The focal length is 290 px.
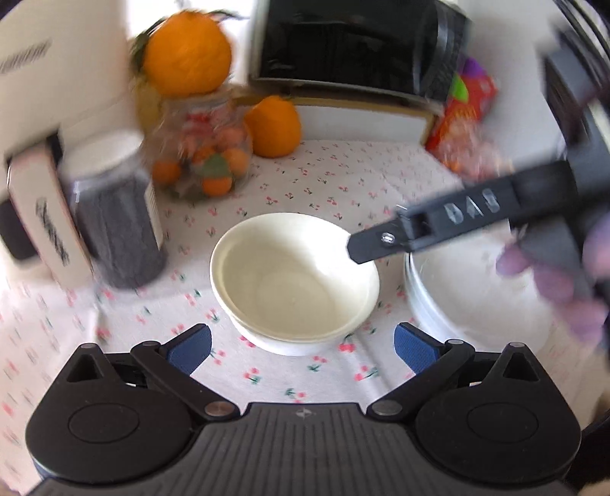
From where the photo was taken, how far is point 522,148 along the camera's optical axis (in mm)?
667

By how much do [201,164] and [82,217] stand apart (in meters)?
0.17

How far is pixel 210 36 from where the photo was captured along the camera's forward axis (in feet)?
0.65

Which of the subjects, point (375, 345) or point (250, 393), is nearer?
point (250, 393)

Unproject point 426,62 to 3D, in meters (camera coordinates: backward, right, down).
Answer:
(-0.429, 0.248, -0.396)

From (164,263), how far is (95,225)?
0.10 metres

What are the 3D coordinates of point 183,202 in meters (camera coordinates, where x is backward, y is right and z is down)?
(-0.321, -0.145, -0.069)

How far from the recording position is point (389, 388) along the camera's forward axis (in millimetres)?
211

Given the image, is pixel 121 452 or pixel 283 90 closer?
pixel 121 452

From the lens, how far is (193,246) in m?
0.28

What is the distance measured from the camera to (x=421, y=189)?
46.2cm

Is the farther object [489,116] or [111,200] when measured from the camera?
[489,116]

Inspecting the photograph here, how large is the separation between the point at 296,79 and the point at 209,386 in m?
0.43

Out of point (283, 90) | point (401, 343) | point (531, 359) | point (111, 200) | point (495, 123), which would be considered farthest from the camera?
point (495, 123)

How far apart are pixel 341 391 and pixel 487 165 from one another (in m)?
0.80

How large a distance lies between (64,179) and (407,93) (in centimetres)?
57.4

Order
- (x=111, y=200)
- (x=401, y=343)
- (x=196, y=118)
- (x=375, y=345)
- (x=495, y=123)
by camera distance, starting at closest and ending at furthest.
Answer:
1. (x=401, y=343)
2. (x=111, y=200)
3. (x=375, y=345)
4. (x=196, y=118)
5. (x=495, y=123)

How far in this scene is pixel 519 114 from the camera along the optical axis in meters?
0.63

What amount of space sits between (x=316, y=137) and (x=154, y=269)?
0.42 metres

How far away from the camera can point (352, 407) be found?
0.06m

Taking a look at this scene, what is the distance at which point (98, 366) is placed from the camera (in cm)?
6.8

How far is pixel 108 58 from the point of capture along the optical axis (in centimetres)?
15.7

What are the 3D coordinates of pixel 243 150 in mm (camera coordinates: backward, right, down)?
(-345, -77, -141)
